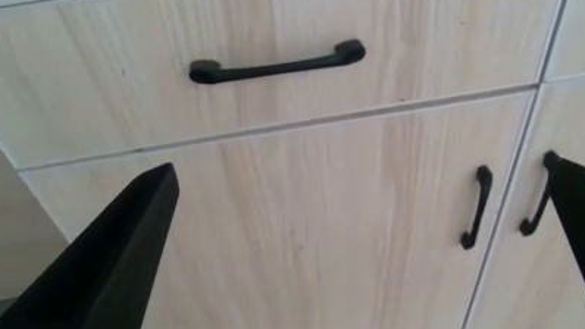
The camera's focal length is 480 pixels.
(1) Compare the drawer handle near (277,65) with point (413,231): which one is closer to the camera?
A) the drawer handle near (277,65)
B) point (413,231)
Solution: A)
